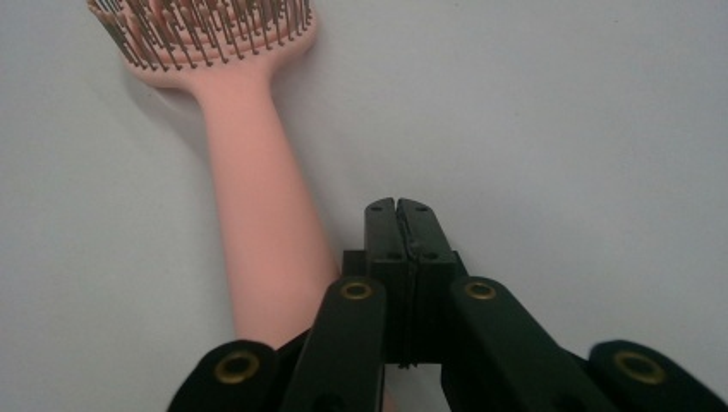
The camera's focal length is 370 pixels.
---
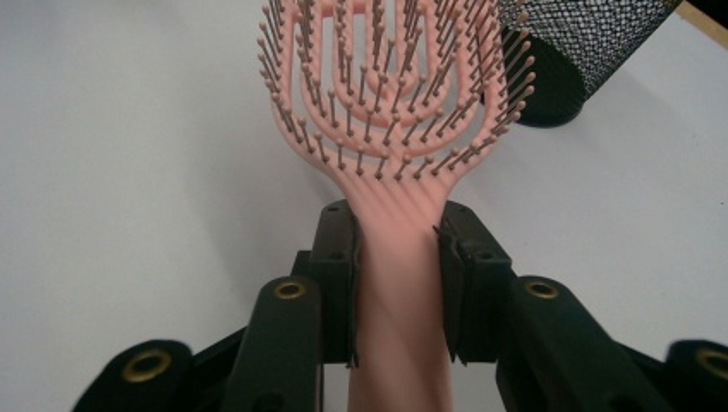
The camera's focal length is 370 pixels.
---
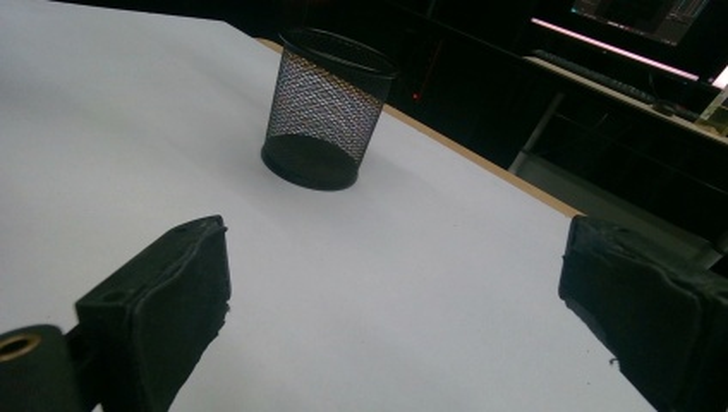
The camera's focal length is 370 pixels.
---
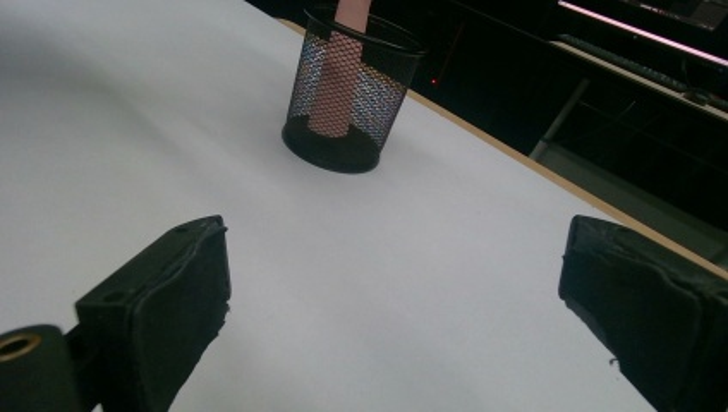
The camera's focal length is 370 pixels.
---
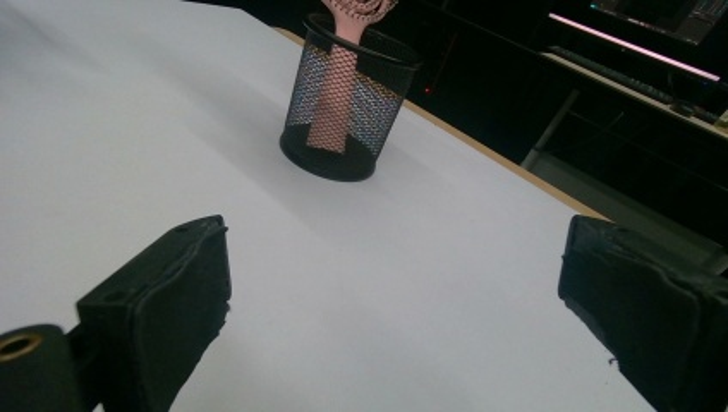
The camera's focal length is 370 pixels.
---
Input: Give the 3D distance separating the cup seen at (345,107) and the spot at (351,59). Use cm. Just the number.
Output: 3.2
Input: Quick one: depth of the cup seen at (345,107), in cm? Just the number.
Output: 25.8
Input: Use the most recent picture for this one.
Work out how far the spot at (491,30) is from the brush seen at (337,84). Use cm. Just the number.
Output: 150.4
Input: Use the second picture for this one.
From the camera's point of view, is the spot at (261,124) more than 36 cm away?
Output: no
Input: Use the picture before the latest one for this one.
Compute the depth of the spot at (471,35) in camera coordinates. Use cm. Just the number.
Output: 175.3
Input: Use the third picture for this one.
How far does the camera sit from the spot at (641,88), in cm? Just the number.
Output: 133.5
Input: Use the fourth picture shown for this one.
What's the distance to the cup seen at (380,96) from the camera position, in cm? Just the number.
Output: 25.6
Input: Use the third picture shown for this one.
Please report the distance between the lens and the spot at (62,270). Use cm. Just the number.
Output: 16.7
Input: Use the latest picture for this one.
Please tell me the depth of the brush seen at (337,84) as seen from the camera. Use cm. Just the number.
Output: 25.0
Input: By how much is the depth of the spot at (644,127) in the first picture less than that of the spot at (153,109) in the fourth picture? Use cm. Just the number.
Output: 13.5
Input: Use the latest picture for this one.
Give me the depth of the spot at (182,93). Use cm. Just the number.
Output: 32.0
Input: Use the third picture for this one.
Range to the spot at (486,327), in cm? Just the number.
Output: 22.5
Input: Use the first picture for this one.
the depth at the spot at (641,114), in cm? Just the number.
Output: 13.8
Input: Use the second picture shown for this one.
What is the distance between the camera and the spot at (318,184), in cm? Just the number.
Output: 16.9
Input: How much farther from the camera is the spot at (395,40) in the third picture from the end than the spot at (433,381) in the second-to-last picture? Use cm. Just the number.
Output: 131.6
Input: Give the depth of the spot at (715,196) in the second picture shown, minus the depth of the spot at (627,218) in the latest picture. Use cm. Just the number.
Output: -127.7
